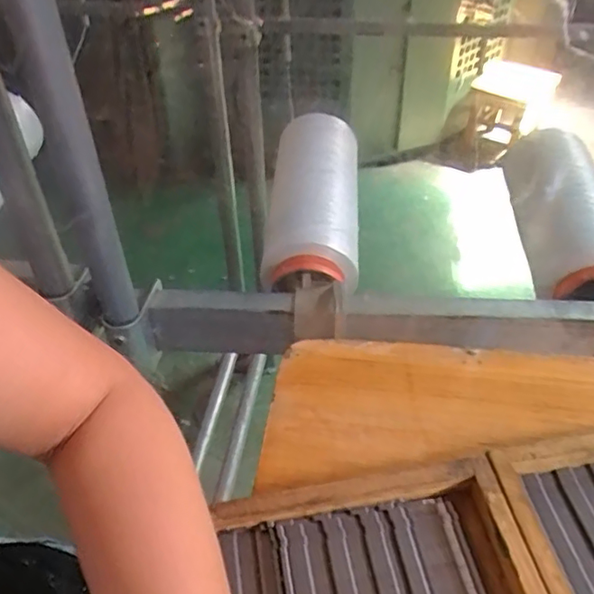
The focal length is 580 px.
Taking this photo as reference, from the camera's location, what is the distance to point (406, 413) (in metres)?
0.432

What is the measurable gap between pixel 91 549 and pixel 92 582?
0.015m

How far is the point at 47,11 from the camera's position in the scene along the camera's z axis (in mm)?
382

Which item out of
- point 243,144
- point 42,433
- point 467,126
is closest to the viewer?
point 42,433

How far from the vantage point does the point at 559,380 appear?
1.450ft

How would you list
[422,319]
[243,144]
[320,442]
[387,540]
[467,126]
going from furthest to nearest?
[467,126]
[243,144]
[422,319]
[320,442]
[387,540]

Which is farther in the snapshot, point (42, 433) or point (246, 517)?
point (246, 517)

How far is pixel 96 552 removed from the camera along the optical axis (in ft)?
0.898

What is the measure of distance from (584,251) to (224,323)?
1.414ft

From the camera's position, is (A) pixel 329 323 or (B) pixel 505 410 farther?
(A) pixel 329 323

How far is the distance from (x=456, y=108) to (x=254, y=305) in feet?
5.555

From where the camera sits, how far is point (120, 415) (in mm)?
305

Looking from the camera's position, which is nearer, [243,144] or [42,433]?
[42,433]

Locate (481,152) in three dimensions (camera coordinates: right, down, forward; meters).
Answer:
(0.705, -0.553, 2.223)

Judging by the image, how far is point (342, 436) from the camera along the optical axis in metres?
0.419

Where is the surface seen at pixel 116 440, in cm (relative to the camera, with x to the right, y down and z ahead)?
(-9.2, 7.3, 29.5)

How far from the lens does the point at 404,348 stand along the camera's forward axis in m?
0.474

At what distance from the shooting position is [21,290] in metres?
0.288

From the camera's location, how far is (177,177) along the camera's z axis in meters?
1.500

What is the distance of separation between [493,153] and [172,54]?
1.334 m

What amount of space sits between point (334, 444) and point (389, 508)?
6.3 cm

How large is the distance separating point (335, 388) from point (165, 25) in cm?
108.6

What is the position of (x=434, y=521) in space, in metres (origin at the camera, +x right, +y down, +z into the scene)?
(0.086, 0.140, 0.363)
